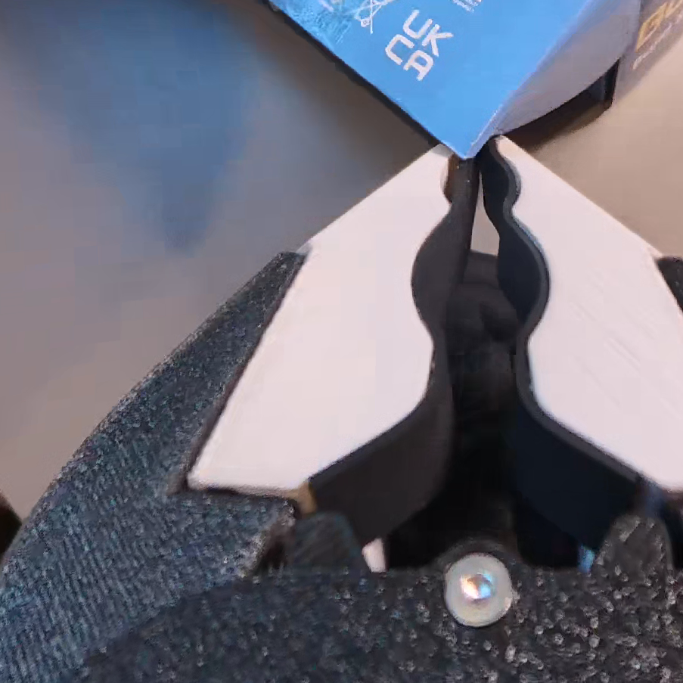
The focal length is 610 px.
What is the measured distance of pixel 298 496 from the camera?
7.1cm

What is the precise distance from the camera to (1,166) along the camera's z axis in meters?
0.23

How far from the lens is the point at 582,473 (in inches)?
2.73

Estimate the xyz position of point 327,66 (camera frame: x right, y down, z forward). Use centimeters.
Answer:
(-0.5, -9.3, 19.4)

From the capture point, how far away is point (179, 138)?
20.9 cm

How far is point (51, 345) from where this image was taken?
0.705 feet

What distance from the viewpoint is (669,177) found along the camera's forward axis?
0.15m

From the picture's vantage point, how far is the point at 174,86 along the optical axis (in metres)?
0.21

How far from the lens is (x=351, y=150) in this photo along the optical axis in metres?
0.19

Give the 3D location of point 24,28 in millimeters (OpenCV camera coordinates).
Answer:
(-115, -120, 238)

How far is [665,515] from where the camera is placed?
0.202ft
